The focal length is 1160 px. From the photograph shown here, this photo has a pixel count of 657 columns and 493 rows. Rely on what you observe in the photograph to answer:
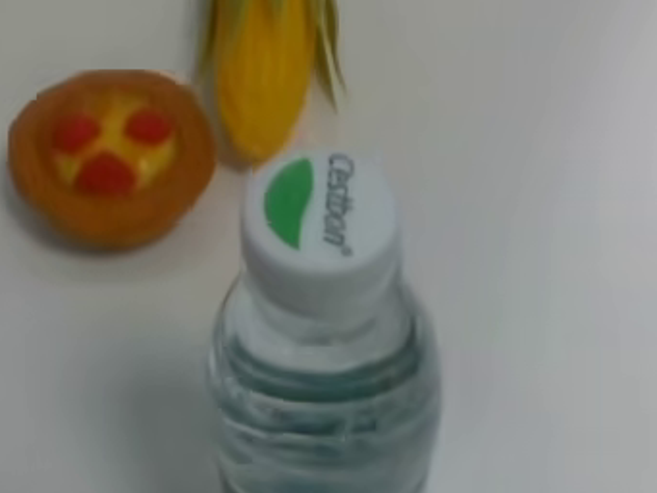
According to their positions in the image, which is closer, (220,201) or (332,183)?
(332,183)

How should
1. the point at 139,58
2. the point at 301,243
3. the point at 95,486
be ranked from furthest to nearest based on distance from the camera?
the point at 139,58 > the point at 95,486 > the point at 301,243

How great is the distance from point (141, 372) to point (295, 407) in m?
0.157

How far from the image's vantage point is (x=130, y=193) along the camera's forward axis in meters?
0.415

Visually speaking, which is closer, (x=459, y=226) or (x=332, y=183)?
(x=332, y=183)

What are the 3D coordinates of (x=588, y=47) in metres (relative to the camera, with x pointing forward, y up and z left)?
(0.502, 0.084, -0.110)

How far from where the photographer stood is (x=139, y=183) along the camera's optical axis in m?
0.416

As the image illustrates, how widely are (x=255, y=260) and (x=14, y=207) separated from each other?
237mm

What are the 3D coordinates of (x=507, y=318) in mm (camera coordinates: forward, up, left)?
(422, -26, -65)

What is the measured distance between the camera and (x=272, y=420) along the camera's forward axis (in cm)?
26.5

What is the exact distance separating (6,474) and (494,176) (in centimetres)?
21.6

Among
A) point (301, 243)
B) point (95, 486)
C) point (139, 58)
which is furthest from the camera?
point (139, 58)

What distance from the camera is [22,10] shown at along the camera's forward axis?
0.511m

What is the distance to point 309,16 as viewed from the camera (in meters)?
0.459

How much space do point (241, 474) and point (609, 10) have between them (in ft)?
1.029

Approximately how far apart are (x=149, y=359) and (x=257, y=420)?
0.152 m

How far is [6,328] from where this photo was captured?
0.418m

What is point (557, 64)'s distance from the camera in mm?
496

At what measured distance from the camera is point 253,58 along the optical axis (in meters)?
0.442

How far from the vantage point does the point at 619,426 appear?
15.63 inches

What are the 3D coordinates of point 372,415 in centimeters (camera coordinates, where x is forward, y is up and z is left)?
(26.6, -3.9, -1.0)

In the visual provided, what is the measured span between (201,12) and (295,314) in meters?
0.297

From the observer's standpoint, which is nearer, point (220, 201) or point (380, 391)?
point (380, 391)
